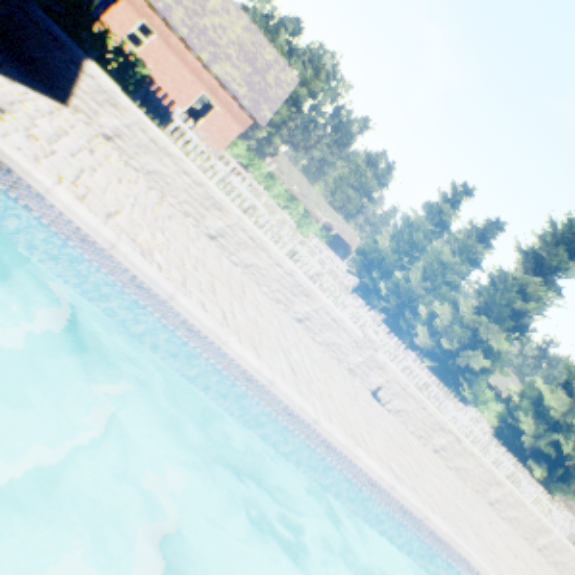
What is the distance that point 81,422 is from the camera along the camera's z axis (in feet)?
25.6

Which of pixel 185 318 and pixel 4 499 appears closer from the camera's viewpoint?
pixel 4 499

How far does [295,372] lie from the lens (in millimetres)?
9510

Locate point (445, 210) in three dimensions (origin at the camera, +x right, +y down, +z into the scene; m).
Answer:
(11.91, -5.74, 44.58)

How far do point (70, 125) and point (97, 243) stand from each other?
3.95m

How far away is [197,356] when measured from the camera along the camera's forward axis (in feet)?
25.4

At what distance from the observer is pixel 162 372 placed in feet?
25.4

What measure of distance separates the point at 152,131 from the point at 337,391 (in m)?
5.71

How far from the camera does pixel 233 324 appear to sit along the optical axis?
28.7 feet

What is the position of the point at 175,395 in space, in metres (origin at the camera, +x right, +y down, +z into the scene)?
(-1.28, 1.31, 7.87)

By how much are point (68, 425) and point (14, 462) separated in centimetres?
116

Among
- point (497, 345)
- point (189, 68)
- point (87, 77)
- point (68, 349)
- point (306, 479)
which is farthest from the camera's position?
point (189, 68)

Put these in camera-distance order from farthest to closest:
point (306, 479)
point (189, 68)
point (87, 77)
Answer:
point (189, 68) → point (87, 77) → point (306, 479)

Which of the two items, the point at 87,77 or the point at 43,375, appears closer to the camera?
the point at 43,375

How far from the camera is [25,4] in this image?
10.8 m

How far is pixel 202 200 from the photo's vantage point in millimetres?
12136

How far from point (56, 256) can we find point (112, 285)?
2.06 feet

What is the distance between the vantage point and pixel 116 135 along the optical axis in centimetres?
1158

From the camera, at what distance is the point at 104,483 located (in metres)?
8.07

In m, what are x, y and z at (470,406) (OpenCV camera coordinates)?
(10.08, 6.55, 32.49)

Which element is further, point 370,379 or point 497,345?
point 497,345

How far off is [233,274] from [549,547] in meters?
12.2

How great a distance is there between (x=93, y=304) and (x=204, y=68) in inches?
1312
